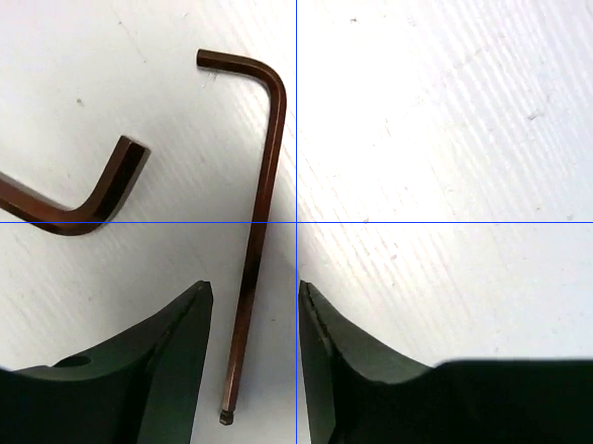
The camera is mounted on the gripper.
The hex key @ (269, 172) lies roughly 1.8 in from the fingertips.
